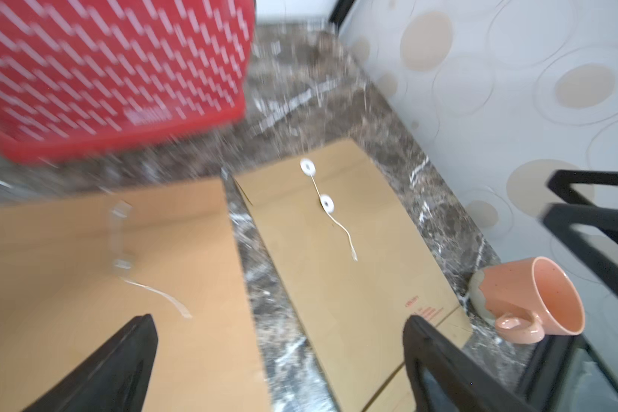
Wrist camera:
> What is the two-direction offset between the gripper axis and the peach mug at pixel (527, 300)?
Right by 0.32 m and down by 0.18 m.
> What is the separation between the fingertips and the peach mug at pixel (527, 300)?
Roughly 0.41 m.
